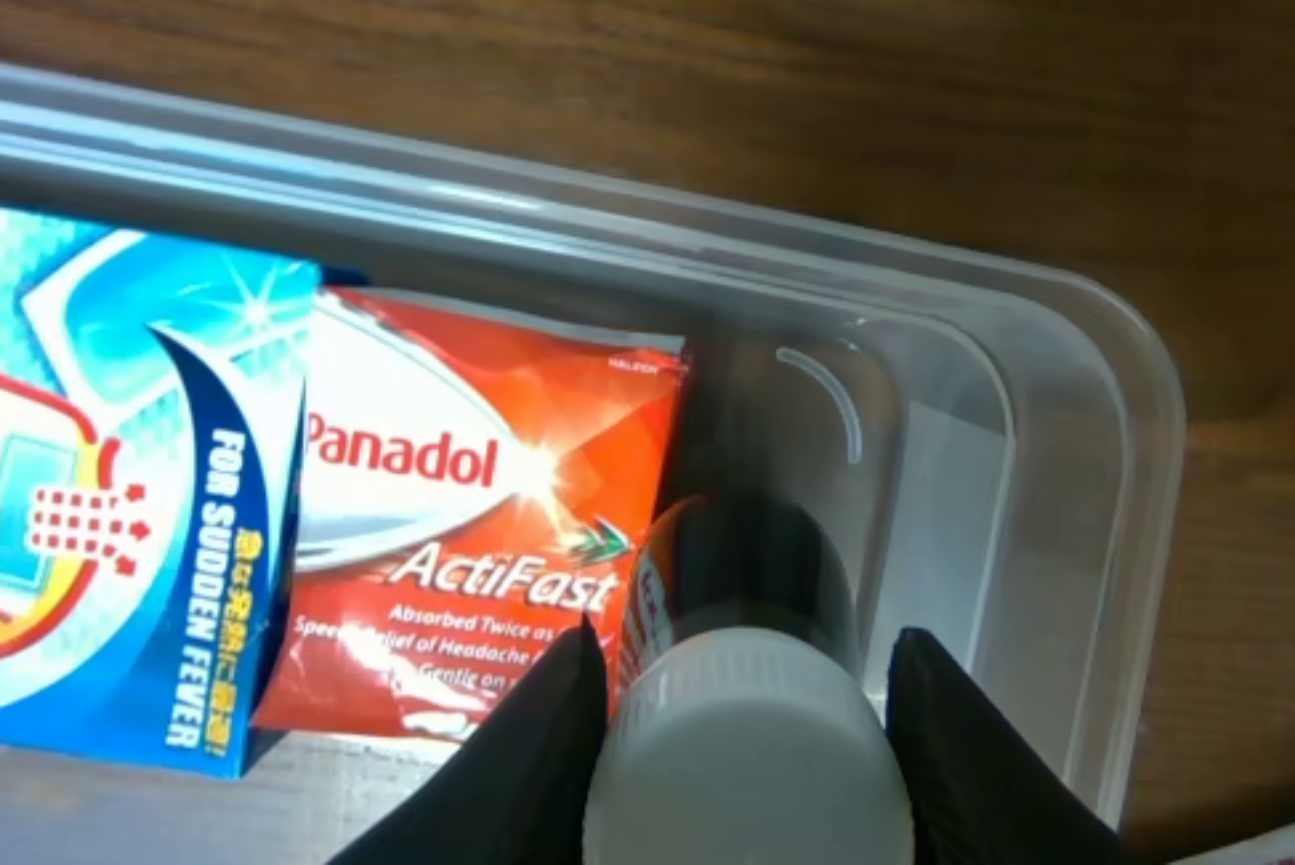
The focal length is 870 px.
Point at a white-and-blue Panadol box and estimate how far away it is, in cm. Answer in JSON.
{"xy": [105, 342], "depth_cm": 16.1}
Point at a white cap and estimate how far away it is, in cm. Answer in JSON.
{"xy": [748, 770], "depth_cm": 7.2}
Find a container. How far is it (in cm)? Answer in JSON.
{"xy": [937, 387], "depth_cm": 20.2}
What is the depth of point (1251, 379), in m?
0.21
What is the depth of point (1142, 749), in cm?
21.1
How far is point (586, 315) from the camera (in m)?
0.20
